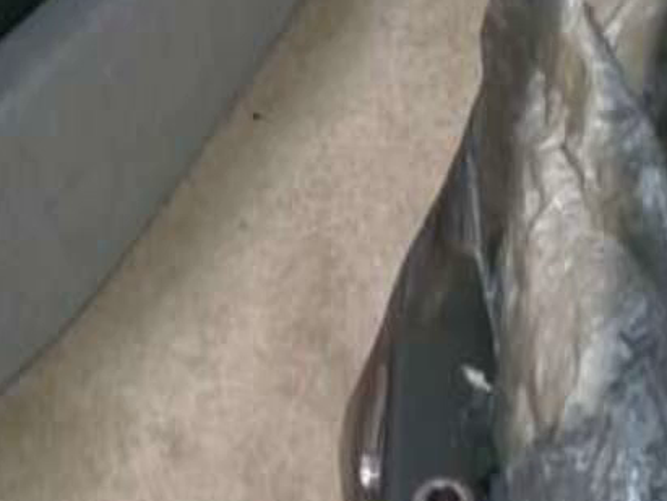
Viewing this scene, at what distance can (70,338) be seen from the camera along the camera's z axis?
2.344ft

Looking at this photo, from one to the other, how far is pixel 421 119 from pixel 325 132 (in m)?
0.099

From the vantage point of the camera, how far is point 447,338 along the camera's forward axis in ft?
0.479

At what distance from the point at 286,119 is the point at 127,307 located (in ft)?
0.750

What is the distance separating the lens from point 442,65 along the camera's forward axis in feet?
2.835

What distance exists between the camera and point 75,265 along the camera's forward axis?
0.706m

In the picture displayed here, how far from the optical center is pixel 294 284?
71.9cm

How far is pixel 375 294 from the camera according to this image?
0.697 meters

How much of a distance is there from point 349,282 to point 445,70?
0.248 meters

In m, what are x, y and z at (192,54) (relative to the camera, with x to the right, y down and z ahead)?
(-0.130, -0.136, 0.767)

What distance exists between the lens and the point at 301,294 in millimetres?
711

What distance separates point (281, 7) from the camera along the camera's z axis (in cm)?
90.3

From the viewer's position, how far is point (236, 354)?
2.235 ft

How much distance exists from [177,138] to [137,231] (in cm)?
7.7

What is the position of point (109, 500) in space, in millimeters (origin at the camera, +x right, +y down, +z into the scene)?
(-170, 145, 617)

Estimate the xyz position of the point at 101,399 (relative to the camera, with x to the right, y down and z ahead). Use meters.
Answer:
(-0.191, 0.095, 0.673)
